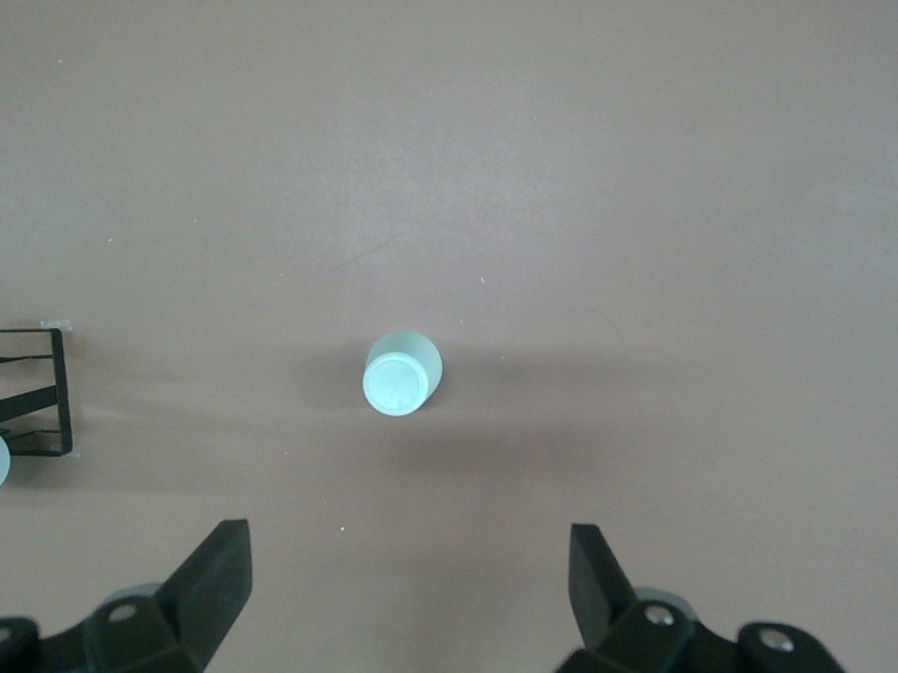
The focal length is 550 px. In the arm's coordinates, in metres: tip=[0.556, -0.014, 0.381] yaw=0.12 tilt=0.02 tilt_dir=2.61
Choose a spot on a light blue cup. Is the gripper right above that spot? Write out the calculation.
Light blue cup: at (403, 370)
Where the gripper would land: (445, 359)
Error right in the image ≈ -0.033 m
Error up in the image ≈ 0.003 m
Image right, in the arm's axes = (cos(yaw), sin(yaw)) = (cos(0.12), sin(0.12)) = (0.993, 0.120)
Image up, in the arm's axes = (-sin(yaw), cos(yaw)) = (-0.120, 0.993)
Move = error right × image right + error up × image up = -0.033 × (0.993, 0.120) + 0.003 × (-0.120, 0.993) = (-0.033, -0.001) m
Goal = tip + move = (0.556, -0.014) + (-0.033, -0.001) = (0.523, -0.015) m
Length of the move = √((-0.033)² + (-0.001)²) = 0.033 m
Lined up (within 0.02 m)? 0.033 ≥ 0.02, so no
